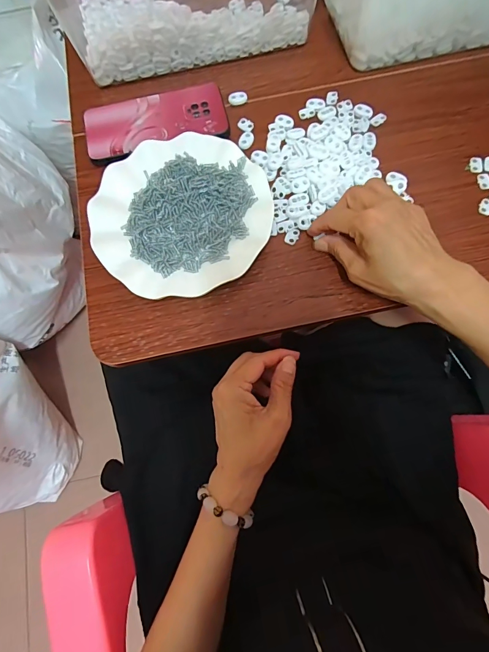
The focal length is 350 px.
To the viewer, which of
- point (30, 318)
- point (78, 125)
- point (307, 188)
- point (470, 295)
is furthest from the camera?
point (30, 318)

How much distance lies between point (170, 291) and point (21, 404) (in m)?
0.508

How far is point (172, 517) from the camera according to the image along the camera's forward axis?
391mm

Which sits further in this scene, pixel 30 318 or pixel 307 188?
pixel 30 318

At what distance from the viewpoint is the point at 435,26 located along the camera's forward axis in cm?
40.2

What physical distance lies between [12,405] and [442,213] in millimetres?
743

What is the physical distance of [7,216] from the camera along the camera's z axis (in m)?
0.575

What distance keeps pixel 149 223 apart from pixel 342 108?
10.40 inches

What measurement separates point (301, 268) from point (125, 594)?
386mm

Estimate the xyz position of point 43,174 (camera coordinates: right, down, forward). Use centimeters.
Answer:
(-36.9, -27.7, 64.6)

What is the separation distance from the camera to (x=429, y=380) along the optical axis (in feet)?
1.380

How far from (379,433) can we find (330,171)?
29.6 cm

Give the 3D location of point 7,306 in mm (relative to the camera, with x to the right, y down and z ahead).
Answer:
(-432, -36, 644)

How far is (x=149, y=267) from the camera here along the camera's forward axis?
1.167 feet

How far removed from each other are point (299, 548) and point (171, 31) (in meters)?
0.584

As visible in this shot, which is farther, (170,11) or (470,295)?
(170,11)

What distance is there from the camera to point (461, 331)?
11.59 inches

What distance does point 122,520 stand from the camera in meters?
0.395

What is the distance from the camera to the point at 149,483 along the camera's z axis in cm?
40.7

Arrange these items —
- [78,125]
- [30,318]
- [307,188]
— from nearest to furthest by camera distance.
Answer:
[307,188] < [78,125] < [30,318]

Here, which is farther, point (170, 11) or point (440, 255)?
point (170, 11)

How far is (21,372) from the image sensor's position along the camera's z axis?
682 millimetres

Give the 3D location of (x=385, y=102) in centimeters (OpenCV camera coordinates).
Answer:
(16.4, -26.2, 41.2)
